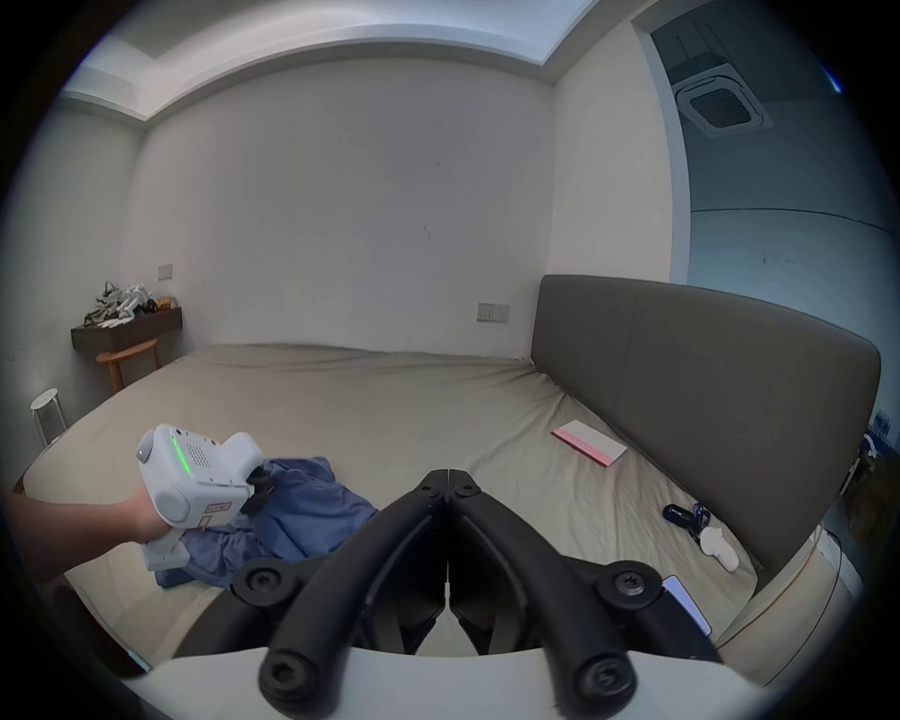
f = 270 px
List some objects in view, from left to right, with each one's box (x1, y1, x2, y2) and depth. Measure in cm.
white wall socket: [477, 303, 510, 323]; 142.6 cm
pink and white box: [552, 420, 626, 467]; 67.5 cm

